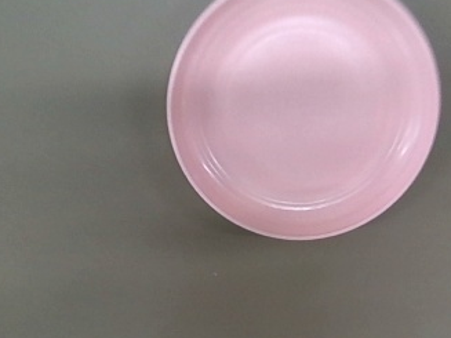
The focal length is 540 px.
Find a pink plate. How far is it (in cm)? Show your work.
Position in the image: (302, 101)
Endpoints: (167, 102), (440, 102)
Size in the image = 440 - 167 = 273 px
Real size ≈ 19.7 cm
Depth = focal length * real size / size in the image = 540 * 19.7 / 273 = 39.0 cm
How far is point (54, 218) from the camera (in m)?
0.436
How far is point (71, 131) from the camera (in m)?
0.408
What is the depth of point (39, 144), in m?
0.410
